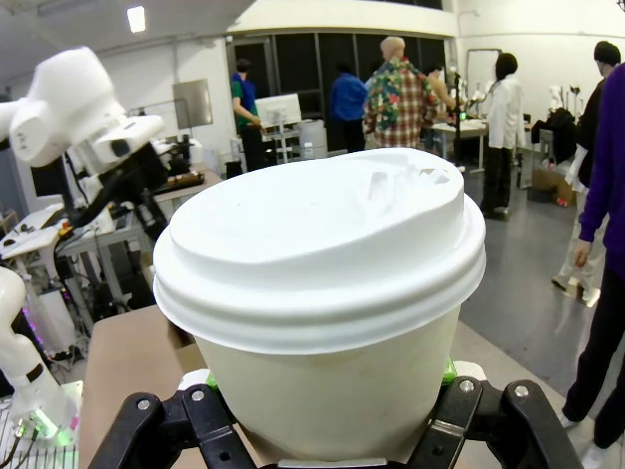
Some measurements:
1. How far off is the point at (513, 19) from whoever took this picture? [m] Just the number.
4.89
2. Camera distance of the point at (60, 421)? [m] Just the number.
0.64
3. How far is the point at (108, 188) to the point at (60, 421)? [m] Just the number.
0.66
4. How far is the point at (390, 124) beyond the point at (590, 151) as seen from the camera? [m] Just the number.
0.74
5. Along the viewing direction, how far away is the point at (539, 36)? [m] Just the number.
4.50
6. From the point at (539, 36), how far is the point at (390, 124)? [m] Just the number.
4.57
